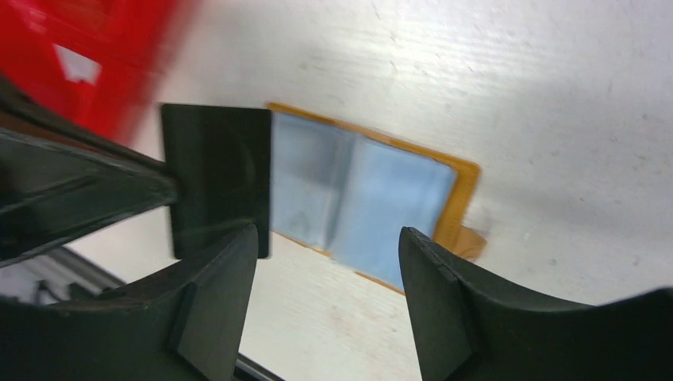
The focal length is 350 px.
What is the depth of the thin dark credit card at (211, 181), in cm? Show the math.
Real span ≈ 4.5 cm
Edge pixels: (178, 181), (270, 181)
Span in pixels = 270 − 178 = 92 px
Depth = focal length × real span ÷ span in pixels = 350 × 4.5 ÷ 92 = 17.1 cm
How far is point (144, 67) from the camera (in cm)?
31.7
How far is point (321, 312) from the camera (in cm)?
29.2
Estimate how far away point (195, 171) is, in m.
0.171
